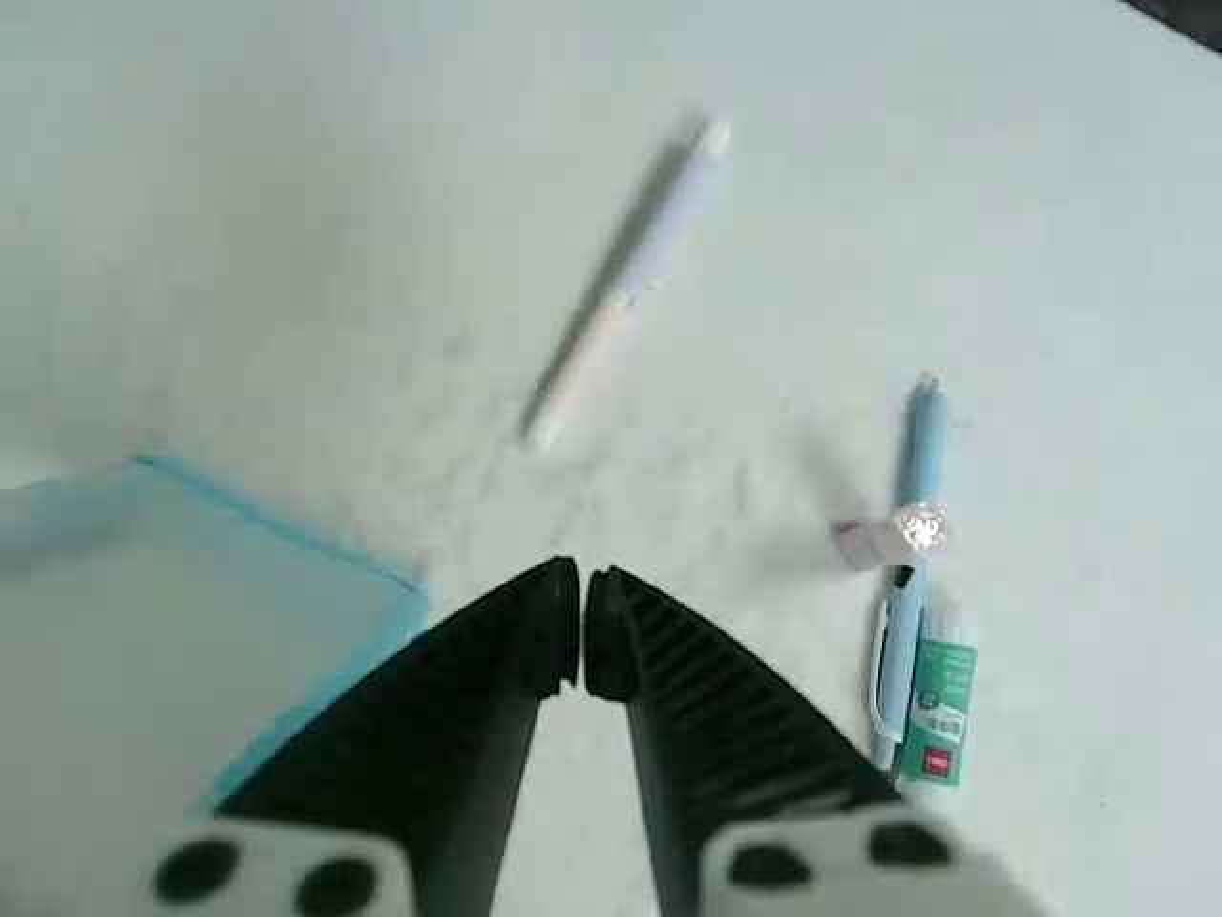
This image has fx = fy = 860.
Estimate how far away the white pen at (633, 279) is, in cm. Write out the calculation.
True span: about 15.7 cm
Opposite edges: (532, 445), (729, 124)
Apparent span = sqrt((729 - 532)^2 + (445 - 124)^2) = 377 px
Distance = focal length * true span / apparent span = 860 * 15.7 / 377 = 35.8 cm
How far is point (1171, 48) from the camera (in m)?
0.37
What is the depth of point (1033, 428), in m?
0.34
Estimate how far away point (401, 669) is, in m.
0.11
